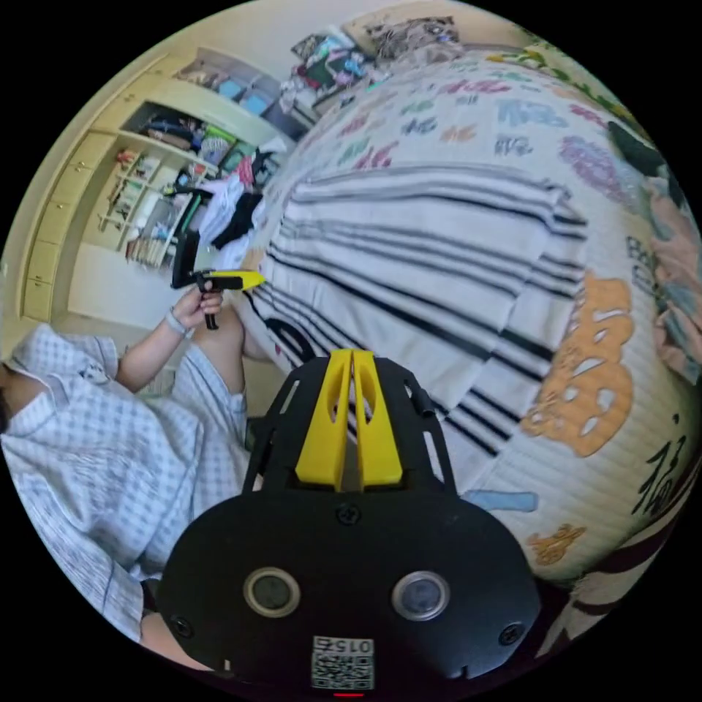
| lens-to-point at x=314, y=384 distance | 93 millimetres. |
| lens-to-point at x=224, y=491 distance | 213 millimetres. |
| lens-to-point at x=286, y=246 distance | 359 millimetres. |
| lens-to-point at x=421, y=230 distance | 188 millimetres. |
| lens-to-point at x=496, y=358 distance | 134 millimetres. |
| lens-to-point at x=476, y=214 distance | 153 millimetres. |
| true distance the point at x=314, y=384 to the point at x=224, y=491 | 261 millimetres. |
